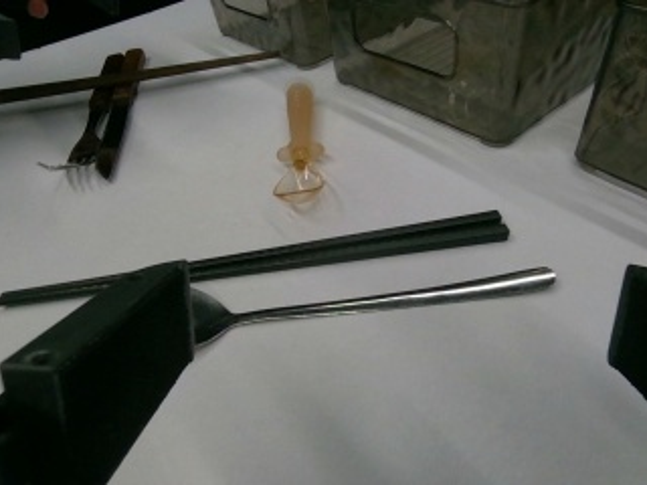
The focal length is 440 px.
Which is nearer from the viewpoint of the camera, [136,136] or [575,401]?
[575,401]

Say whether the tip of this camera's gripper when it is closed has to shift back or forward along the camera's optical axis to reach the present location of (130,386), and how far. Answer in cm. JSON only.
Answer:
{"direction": "back", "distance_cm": 4.2}

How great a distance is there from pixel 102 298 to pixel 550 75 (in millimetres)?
246

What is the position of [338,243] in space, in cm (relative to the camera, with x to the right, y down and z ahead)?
(0.8, 0.0, 20.7)

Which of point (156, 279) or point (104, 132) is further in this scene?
point (104, 132)

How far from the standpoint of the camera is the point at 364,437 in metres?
0.146

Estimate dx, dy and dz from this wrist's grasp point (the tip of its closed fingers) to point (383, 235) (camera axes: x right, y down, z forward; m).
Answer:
(0.011, -0.010, 0.094)

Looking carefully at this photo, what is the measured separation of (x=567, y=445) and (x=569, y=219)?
0.105 m

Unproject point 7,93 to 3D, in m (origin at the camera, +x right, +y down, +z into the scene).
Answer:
(-0.262, -0.124, 0.383)

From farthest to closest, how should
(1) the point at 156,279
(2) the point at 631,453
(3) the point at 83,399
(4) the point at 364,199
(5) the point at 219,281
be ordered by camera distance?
(4) the point at 364,199 > (5) the point at 219,281 > (2) the point at 631,453 > (1) the point at 156,279 > (3) the point at 83,399

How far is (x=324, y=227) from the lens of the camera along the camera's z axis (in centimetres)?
22.0

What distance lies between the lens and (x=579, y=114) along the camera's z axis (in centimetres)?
24.8

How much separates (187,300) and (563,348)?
0.438 ft

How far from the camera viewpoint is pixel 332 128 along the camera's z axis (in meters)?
0.285

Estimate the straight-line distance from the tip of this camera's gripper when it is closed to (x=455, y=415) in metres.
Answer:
0.067

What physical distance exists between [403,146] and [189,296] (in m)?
0.195

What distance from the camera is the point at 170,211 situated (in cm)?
25.3

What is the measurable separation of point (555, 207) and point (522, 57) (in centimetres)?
7.5

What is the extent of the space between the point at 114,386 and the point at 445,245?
15.7cm

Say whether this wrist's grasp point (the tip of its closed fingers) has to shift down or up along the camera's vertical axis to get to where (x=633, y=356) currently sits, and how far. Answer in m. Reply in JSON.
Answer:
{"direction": "down", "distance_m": 0.017}

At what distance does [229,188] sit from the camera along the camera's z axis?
0.844 ft

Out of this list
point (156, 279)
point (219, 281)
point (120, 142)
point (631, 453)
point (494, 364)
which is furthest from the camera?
point (120, 142)

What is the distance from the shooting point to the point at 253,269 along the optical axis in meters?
0.207

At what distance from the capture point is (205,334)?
0.184 metres

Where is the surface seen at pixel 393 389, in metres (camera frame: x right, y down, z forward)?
(0.025, 0.052, 0.156)

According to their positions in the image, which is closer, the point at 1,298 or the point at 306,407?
the point at 306,407

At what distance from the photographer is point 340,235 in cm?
21.4
